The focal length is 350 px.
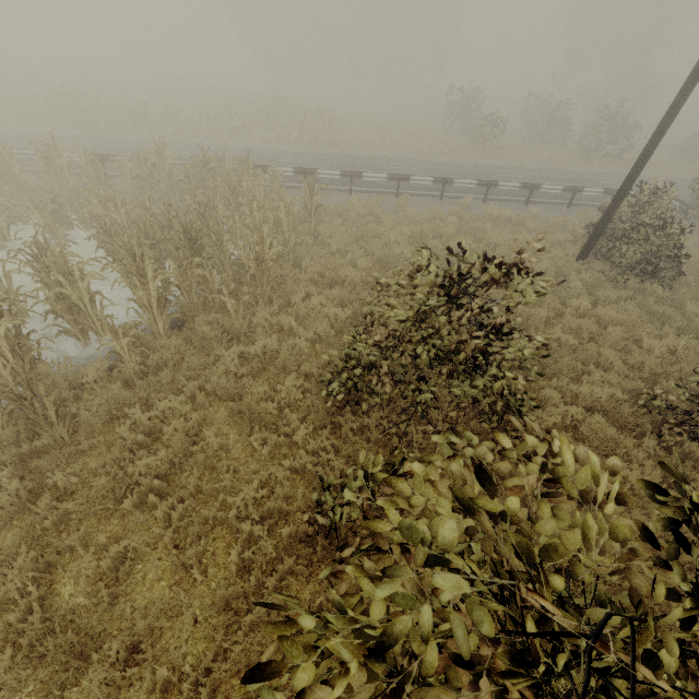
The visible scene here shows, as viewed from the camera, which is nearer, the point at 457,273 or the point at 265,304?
the point at 457,273

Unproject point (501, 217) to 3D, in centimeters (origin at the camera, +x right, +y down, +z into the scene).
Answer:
(609, -526, 1397)

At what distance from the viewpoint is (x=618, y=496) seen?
2.05m

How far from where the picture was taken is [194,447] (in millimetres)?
5145

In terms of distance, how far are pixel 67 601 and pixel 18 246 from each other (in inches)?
439

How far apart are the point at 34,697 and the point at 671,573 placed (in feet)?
18.0

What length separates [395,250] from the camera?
10617 millimetres

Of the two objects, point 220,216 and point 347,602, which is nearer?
point 347,602

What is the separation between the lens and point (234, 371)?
6.27m

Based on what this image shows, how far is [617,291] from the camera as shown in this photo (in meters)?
10.0

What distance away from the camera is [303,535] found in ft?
15.0

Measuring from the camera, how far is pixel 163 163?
1231 cm

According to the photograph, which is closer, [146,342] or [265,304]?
[146,342]

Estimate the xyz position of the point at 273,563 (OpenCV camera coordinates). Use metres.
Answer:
(-0.96, 2.70, 4.43)

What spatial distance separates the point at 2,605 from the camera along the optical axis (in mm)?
3906

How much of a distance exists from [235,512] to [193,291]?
488cm

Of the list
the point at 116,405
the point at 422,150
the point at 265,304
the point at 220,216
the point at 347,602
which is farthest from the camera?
the point at 422,150

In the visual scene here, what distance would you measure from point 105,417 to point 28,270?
790cm

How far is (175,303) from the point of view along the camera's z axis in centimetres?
759

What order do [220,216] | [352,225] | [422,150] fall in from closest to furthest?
[220,216] < [352,225] < [422,150]

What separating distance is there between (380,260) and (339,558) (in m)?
8.42

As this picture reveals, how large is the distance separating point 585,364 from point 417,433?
196 inches
